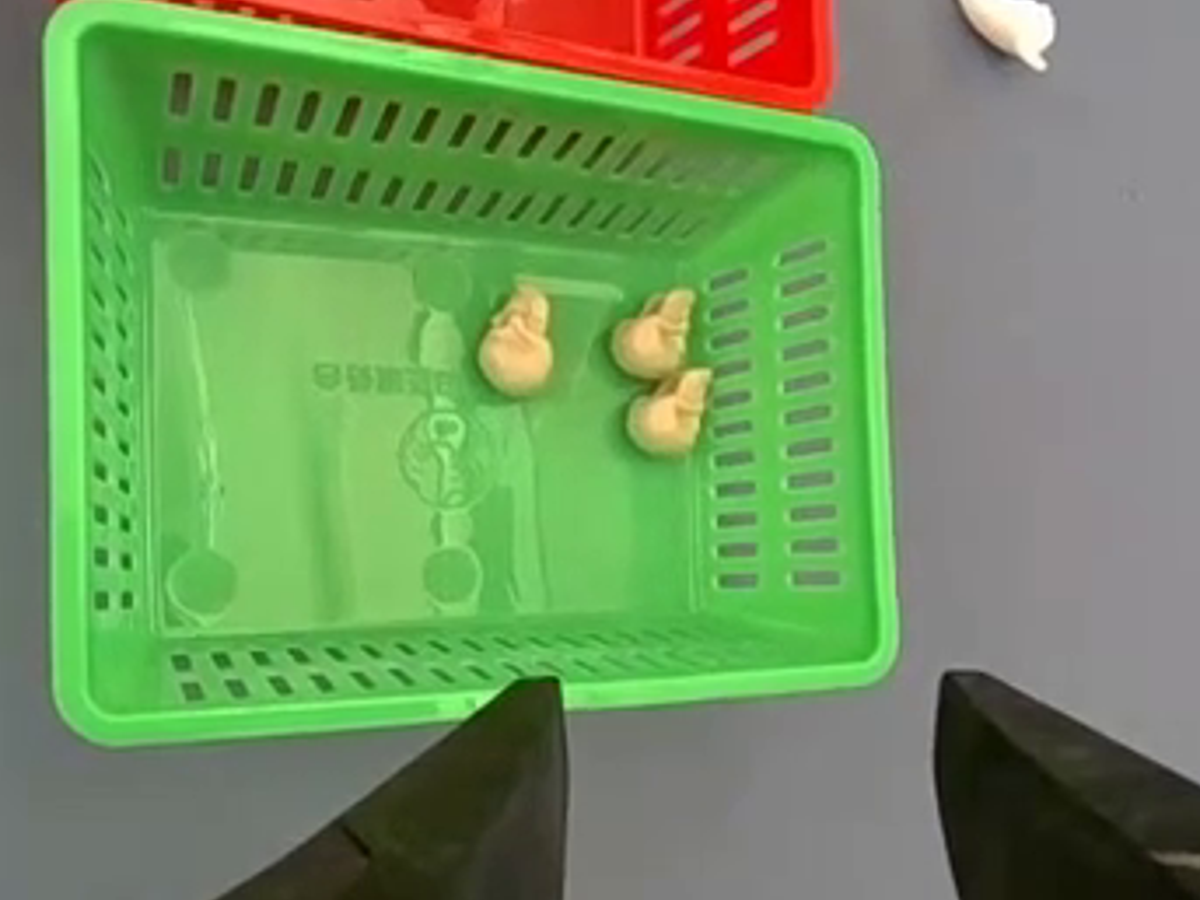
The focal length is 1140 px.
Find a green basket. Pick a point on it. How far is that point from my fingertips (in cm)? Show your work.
Where the fingertips would meet: at (744, 755), depth ≈ 10.9 cm
Green basket: at (124, 684), depth ≈ 18.1 cm
Ahead = object depth − fingertip depth = 18.1 − 10.9 = 7.2 cm
Right of the fingertips ≈ -9.2 cm
Down from the fingertips ≈ 0.1 cm
Distance = √(ahead² + right² + down²) = √(7.2² + (-9.2)² + 0.1²) = 11.7 cm
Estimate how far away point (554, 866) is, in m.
0.096
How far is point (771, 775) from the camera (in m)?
0.281
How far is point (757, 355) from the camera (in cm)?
25.5
